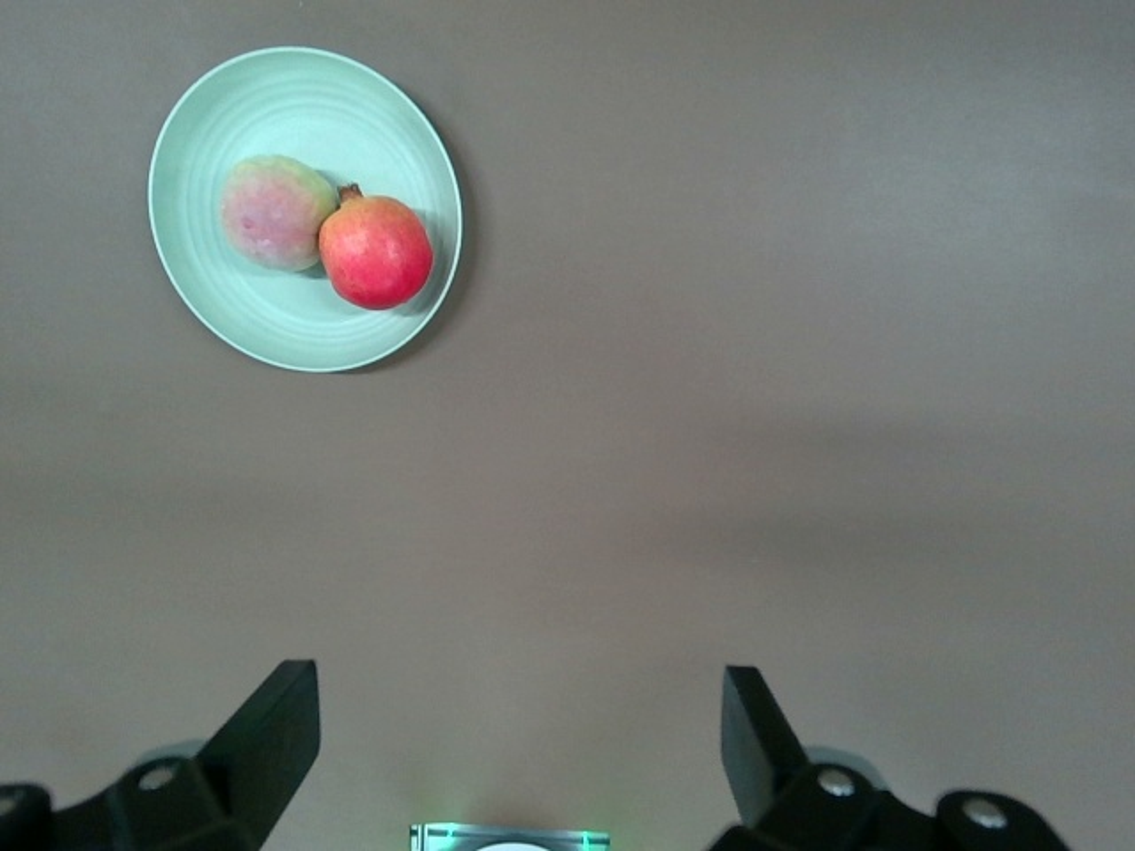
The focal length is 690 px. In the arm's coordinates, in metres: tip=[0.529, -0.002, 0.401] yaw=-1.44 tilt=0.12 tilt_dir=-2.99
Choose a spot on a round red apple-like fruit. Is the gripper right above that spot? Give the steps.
Round red apple-like fruit: pixel (376, 249)
Going straight down, the gripper lands at: (551, 386)
Error right in the image ≈ -0.114 m
Error up in the image ≈ 0.109 m
Image right, in the arm's axes = (cos(yaw), sin(yaw)) = (cos(-1.44), sin(-1.44)) = (0.130, -0.991)
Image up, in the arm's axes = (-sin(yaw), cos(yaw)) = (0.991, 0.130)
Move = error right · image right + error up · image up = -0.114 · (0.130, -0.991) + 0.109 · (0.991, 0.130) = (0.093, 0.127) m
New position = tip + move = (0.529, -0.002) + (0.093, 0.127) = (0.622, 0.125) m
Length of the move = √(0.093² + 0.127²) = 0.157 m
Lined up (within 0.02 m)? 0.157 ≥ 0.02, so no
